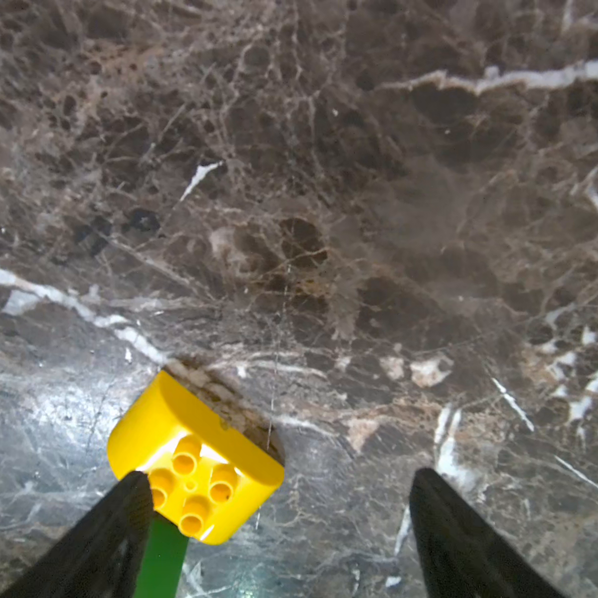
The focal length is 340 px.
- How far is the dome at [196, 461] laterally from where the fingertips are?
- 0.029m to the left, approximately.
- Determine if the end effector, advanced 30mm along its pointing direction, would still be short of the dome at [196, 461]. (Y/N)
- N
